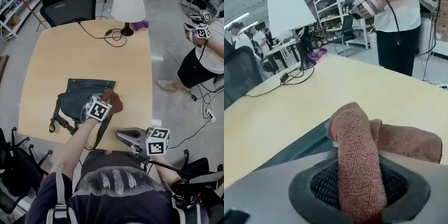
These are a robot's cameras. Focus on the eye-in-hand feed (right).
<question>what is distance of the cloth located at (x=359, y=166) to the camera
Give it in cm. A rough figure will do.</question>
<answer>Approx. 8 cm.</answer>
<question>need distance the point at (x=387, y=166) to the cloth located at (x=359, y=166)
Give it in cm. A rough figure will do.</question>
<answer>Approx. 2 cm.</answer>
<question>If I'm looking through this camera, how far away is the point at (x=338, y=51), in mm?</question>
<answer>Approx. 3012 mm.</answer>
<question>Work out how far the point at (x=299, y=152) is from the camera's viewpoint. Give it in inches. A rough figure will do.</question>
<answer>Approx. 8 in.</answer>
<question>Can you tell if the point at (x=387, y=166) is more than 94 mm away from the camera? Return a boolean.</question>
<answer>False</answer>
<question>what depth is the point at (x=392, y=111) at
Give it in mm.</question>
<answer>Approx. 208 mm.</answer>
